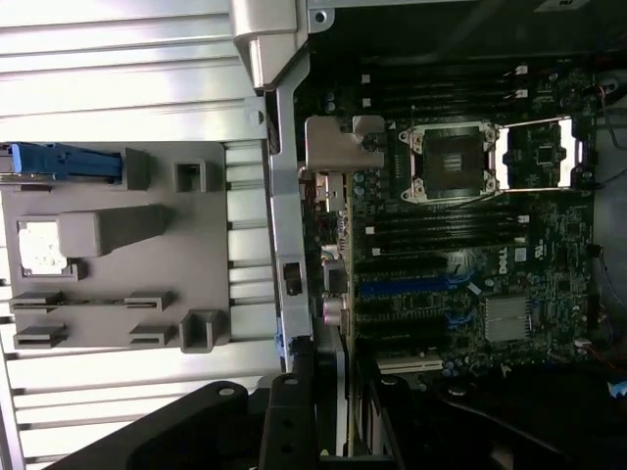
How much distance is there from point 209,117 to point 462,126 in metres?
0.24

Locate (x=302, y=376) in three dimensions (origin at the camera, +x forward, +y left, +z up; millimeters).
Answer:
(114, 3, -40)

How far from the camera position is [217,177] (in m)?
0.38

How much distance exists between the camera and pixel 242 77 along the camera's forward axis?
369 millimetres

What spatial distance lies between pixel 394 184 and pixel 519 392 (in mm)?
232

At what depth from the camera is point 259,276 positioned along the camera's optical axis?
1.303ft

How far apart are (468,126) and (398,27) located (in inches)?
5.70

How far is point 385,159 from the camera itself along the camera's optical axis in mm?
365

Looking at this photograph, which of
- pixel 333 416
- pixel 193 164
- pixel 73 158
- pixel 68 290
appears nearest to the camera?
pixel 333 416

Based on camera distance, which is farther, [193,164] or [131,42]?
[131,42]

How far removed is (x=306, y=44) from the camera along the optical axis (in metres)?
0.22

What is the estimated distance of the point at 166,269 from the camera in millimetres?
388

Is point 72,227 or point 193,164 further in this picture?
point 193,164

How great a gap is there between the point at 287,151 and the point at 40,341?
0.32m

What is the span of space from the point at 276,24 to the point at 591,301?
400 millimetres

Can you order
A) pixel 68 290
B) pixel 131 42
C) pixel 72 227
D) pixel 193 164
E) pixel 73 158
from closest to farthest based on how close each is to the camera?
pixel 72 227 < pixel 73 158 < pixel 193 164 < pixel 131 42 < pixel 68 290

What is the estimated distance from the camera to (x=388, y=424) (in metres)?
0.09

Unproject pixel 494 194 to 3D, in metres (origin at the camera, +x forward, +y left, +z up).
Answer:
(0.369, -0.175, 0.044)

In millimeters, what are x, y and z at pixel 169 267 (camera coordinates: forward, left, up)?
(388, 144, -28)

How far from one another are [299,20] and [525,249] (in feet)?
1.01

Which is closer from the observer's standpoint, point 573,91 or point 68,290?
point 573,91

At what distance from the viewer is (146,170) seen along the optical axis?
0.38 meters

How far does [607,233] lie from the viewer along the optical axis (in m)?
0.39
